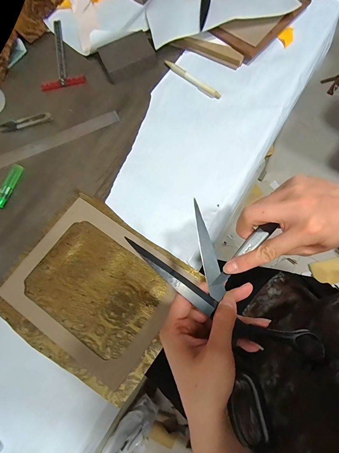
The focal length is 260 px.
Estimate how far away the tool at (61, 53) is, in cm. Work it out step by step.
Edges: (54, 21), (82, 84)
Physical size across the line of sight ≈ 14.0 cm
Size in pixels = √((82 - 54)² + (84 - 21)²) = 69 px
Depth = focal length × physical size / size in pixels = 260 × 14.0 / 69 = 52.8 cm
